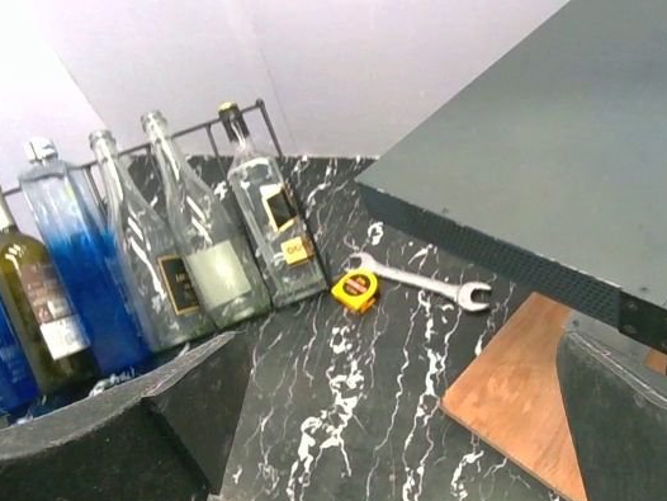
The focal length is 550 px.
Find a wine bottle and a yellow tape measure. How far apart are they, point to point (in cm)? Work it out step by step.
Wine bottle: pixel (212, 244), depth ≈ 75.1 cm
Yellow tape measure: pixel (354, 289), depth ≈ 76.0 cm
Gap across the image ≈ 20.3 cm
Depth gap = 76.0 - 75.1 = 0.9 cm
Straight-line distance = √(gap across the image² + depth gap²) = √(20.3² + 0.9²) = 20.3 cm
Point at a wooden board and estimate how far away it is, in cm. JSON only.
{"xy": [504, 397], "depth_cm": 62.7}
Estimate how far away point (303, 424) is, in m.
0.662
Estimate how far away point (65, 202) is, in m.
0.689
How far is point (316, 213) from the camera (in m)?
0.902
